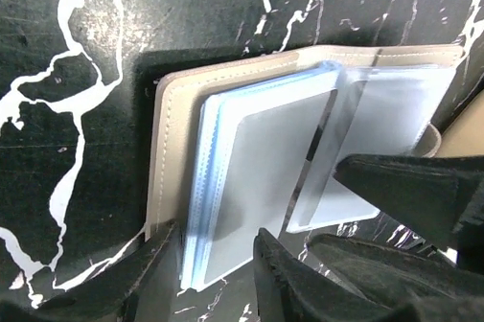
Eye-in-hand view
What is the distance that the fingertips are from the card holder @ 258,127?
[A] 4.7 cm [B] 2.2 cm [C] 21.9 cm [D] 10.2 cm
[A] 4.7 cm
